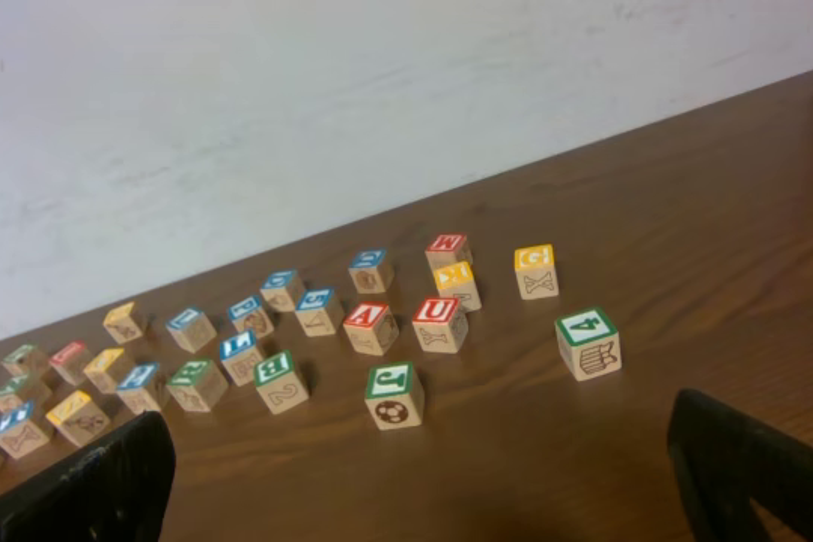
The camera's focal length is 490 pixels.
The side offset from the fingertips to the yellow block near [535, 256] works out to 0.099m right.
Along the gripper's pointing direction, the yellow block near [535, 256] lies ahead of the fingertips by 0.286m.
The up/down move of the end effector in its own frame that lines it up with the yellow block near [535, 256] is 0.082m down.
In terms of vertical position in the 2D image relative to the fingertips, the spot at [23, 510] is further down.
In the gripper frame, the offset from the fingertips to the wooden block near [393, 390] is 0.010m left, 0.129m down and 0.179m forward.
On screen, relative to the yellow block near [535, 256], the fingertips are lower.
